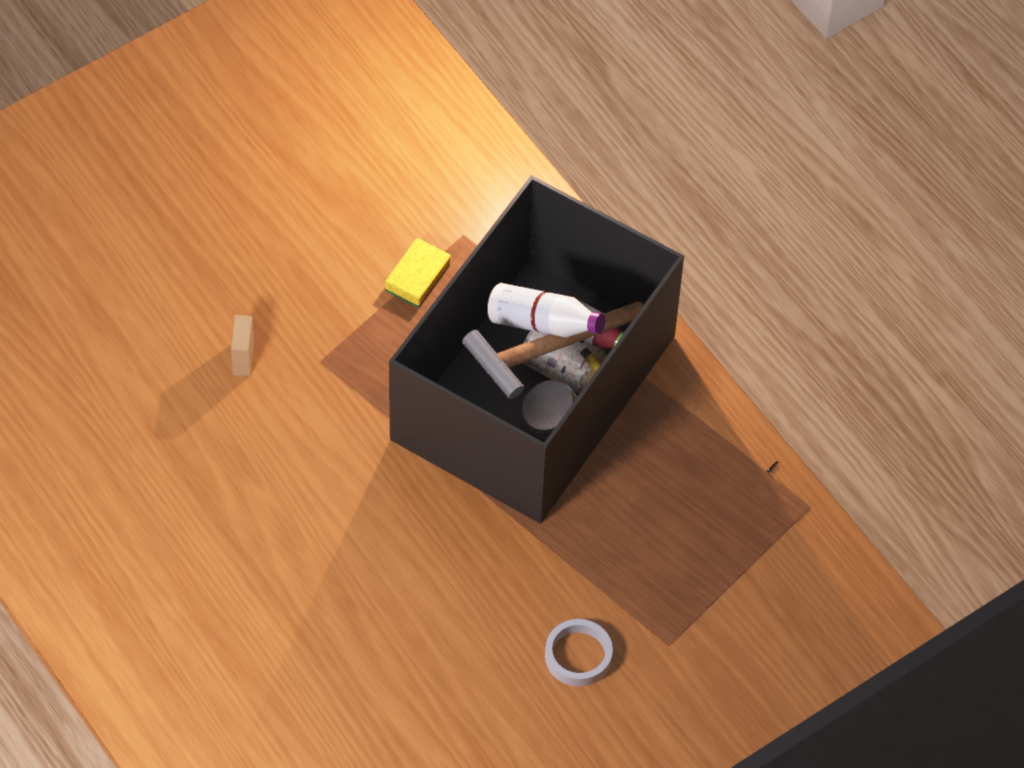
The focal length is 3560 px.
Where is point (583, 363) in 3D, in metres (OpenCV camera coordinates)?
(0.104, -0.030, 5.197)

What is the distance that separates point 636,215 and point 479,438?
136.8 cm

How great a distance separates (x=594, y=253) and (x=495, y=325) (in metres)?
0.19

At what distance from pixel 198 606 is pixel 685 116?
1.77m

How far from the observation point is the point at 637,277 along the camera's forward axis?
5.23 m

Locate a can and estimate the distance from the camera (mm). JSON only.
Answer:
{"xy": [546, 406], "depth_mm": 5187}

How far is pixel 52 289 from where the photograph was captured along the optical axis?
5334 millimetres

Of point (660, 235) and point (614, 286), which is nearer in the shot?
point (614, 286)

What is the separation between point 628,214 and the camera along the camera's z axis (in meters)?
6.33

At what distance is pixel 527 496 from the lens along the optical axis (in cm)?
509.8

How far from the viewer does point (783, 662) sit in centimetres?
503.8

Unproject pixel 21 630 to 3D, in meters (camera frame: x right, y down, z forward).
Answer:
(-0.696, 0.350, 5.050)

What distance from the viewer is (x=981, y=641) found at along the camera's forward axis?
4469mm

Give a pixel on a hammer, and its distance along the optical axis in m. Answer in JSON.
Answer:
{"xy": [534, 349], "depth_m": 5.072}

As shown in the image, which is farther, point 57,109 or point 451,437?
point 57,109

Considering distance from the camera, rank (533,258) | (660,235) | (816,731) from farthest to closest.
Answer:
(660,235) > (533,258) > (816,731)

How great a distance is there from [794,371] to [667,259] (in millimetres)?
1070

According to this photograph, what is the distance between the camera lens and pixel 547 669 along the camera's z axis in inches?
197.78

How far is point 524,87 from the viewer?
6472mm
